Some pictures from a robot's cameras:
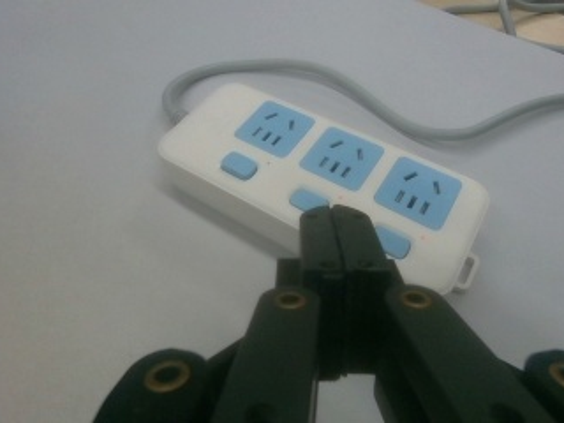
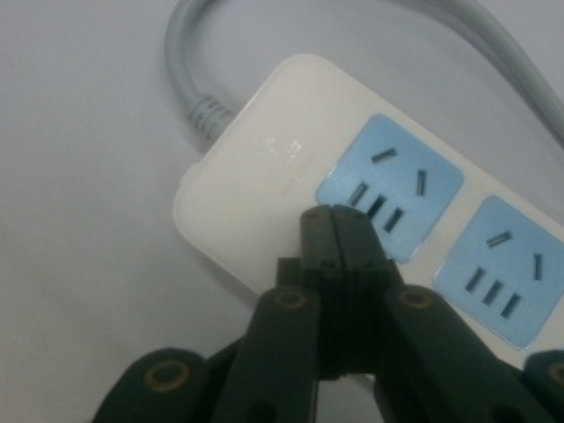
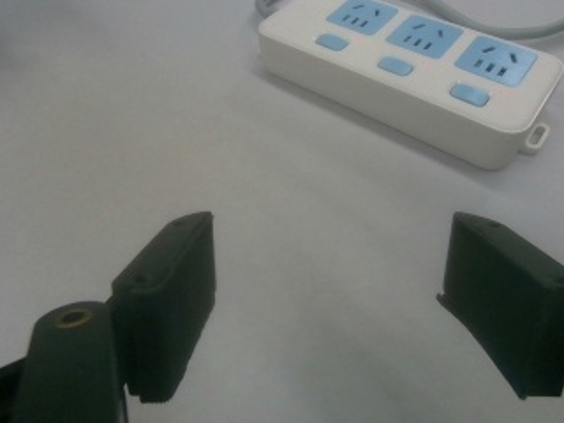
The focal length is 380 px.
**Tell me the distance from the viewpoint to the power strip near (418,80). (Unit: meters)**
0.20

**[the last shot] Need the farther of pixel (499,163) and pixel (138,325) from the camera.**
pixel (499,163)

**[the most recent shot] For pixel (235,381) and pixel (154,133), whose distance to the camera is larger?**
pixel (154,133)

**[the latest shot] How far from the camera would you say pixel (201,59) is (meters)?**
0.27

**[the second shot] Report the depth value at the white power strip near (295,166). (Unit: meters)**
0.11

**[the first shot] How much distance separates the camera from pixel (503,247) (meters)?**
0.20

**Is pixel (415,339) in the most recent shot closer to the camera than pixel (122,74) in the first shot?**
Yes.

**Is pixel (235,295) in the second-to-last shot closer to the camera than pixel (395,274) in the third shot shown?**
Yes.

